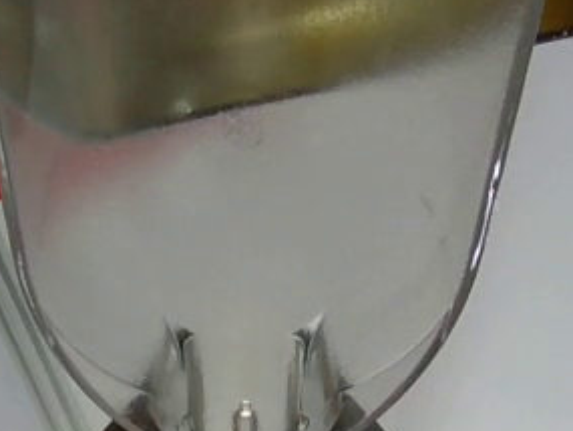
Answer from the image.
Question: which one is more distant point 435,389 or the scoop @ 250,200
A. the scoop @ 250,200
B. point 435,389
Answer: B.

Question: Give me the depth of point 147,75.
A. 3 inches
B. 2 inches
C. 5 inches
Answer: A.

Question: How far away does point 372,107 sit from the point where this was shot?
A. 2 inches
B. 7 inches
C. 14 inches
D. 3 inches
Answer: D.

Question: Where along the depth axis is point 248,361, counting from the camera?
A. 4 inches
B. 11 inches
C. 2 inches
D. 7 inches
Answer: A.

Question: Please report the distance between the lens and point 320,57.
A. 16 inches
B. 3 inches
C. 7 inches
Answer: B.

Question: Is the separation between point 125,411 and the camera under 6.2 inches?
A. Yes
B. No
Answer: A.

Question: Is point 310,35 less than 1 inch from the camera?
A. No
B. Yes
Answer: A.

